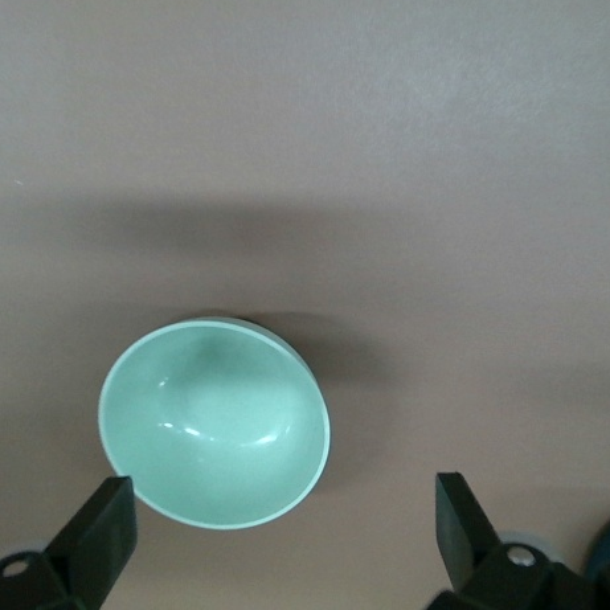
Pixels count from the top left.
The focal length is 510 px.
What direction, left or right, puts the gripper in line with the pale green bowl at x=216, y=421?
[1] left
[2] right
1
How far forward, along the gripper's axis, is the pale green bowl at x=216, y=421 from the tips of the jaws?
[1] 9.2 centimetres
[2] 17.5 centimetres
2
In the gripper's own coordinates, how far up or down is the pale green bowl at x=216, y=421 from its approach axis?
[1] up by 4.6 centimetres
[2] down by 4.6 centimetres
2
